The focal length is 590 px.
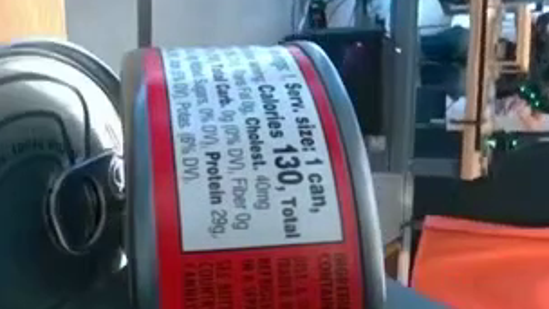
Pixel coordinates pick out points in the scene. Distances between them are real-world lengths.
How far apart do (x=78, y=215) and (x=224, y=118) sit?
1.80 inches

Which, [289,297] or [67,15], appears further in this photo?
[67,15]

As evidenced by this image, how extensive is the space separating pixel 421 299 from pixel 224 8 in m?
2.358

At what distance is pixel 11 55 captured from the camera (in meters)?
0.111

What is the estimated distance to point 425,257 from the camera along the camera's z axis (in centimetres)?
415.9

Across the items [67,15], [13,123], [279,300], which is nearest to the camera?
[279,300]

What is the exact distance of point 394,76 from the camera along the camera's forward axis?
2633 millimetres

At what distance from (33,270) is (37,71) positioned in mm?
40

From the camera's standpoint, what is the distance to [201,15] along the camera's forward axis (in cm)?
220.6

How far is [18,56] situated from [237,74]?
4.9 centimetres

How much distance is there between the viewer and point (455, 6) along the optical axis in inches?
111.98

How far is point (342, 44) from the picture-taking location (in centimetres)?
264.4

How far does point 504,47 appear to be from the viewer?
2.863m

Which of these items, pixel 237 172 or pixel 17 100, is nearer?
pixel 237 172

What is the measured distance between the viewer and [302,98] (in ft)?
0.299

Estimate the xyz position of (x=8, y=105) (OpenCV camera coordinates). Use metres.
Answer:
(-0.052, -0.010, 0.109)

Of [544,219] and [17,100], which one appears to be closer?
[17,100]

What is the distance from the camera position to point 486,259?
4046 mm

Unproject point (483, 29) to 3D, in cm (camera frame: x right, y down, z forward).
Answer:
(84.8, -51.3, 260.4)

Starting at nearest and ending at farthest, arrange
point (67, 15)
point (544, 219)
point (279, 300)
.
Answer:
point (279, 300) < point (67, 15) < point (544, 219)

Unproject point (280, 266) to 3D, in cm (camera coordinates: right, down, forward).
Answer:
(0.1, 1.5, 7.8)

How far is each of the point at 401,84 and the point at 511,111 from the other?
701 mm
